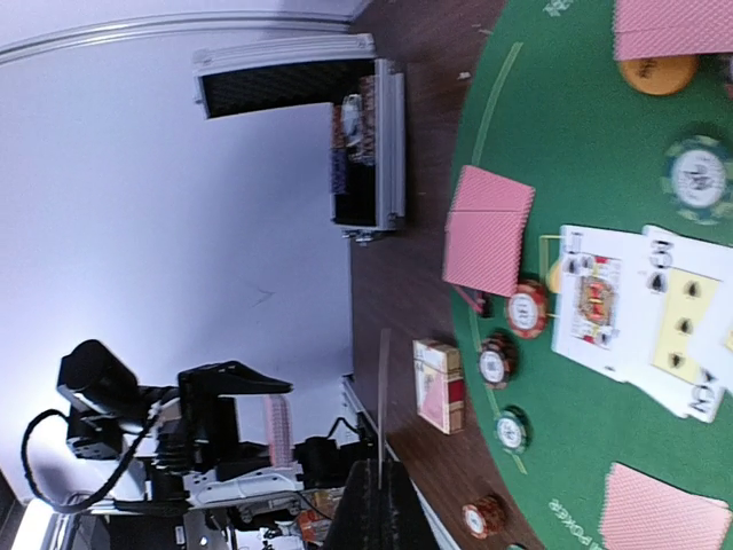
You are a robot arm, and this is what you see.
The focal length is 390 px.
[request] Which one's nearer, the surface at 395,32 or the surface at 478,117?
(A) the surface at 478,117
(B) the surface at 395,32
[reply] A
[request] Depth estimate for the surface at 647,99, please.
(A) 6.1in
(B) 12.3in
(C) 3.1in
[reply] A
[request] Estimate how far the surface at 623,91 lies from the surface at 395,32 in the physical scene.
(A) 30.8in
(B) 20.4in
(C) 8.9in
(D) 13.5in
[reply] D
